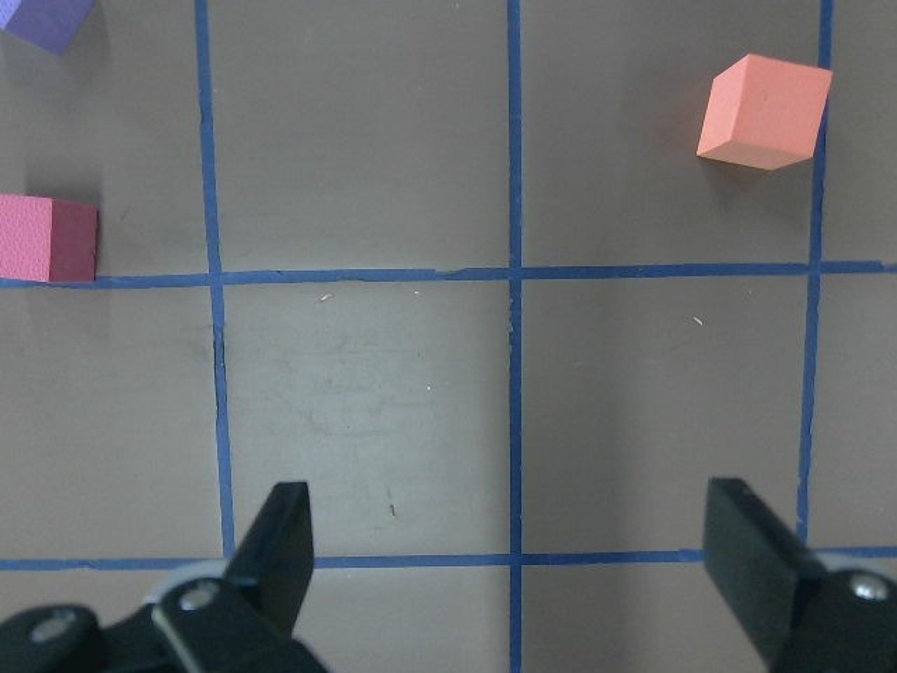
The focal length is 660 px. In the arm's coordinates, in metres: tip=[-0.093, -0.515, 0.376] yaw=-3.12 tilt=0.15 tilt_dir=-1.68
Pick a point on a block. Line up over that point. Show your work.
Block: pixel (767, 101)
Going straight down, the gripper lands at: (477, 353)
Offset right in the image ~ 0.202 m
Offset up in the image ~ 0.178 m
Image right, in the arm's axes = (cos(yaw), sin(yaw)) = (cos(-3.12), sin(-3.12)) = (-1.000, -0.022)
Image up, in the arm's axes = (-sin(yaw), cos(yaw)) = (0.022, -1.000)
Move = offset right * image right + offset up * image up = 0.202 * (-1.000, -0.022) + 0.178 * (0.022, -1.000) = (-0.198, -0.182) m
Target = tip + move = (-0.093, -0.515) + (-0.198, -0.182) = (-0.291, -0.697) m
Distance to move = sqrt((-0.198)**2 + (-0.182)**2) = 0.269 m
Lined up before moving (within 0.02 m)? 0.269 >= 0.02, so no
